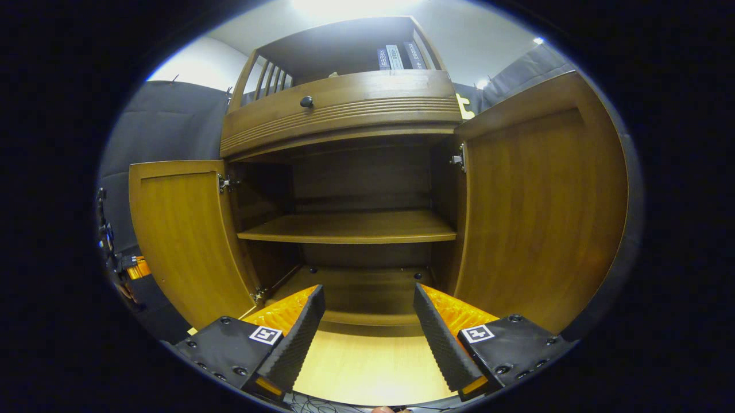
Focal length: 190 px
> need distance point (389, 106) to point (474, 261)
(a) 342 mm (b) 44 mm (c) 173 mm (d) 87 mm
a
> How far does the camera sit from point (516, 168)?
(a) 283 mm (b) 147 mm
b
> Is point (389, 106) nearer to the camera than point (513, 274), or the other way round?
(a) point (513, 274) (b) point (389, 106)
a
